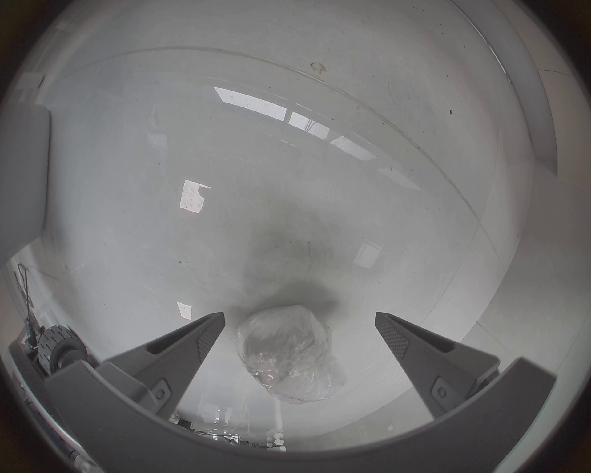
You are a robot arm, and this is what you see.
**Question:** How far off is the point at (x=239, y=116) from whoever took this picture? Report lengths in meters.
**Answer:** 0.076 meters

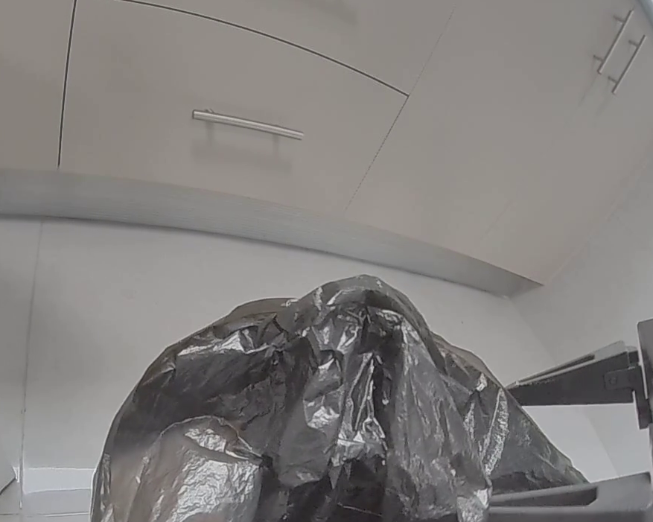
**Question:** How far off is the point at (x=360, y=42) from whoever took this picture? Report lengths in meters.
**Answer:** 0.528 meters

